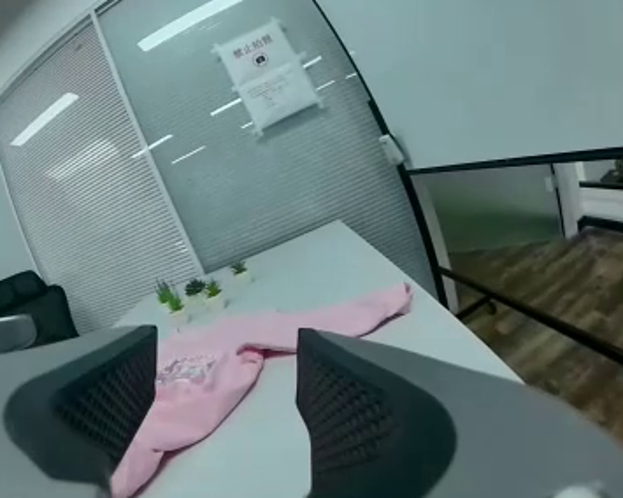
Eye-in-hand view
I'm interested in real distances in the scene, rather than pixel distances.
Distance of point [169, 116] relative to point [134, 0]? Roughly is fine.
75 cm

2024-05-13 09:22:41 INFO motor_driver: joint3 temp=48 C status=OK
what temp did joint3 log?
Joint3 logged 48 C.

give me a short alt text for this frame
A gripper's two dark jaws above a white table with a pink garment spread out on it.

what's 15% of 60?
It's 9

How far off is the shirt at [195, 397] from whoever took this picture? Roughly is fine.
38 cm

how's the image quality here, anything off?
It's evenly lit but a bit soft, with wide-angle distortion and ceiling lights reflecting in the glass.

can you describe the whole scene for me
A pink long-sleeved garment lies on a white table, with a few small potted plants behind it. Glass partitions with blinds stand at the back, one with a paper notice taped to it, and there's a whiteboard-like panel at upper right. Wood-look flooring shows on the right and two dark gripper jaws are in the foreground.

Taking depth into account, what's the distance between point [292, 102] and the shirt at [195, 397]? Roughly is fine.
112 cm

